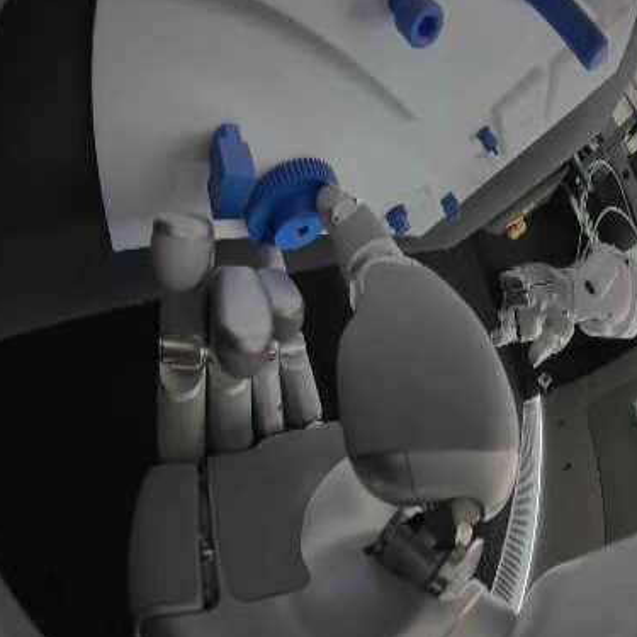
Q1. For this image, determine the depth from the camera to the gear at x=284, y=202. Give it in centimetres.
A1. 11.8 cm

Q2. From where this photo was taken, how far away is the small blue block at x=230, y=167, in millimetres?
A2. 67 mm

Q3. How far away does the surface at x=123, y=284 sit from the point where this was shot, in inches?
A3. 5.3 in

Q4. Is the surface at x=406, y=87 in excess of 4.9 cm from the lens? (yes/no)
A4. yes

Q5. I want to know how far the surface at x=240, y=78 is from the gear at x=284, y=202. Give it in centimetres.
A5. 6.1 cm

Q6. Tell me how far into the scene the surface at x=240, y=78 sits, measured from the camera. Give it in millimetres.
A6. 60 mm

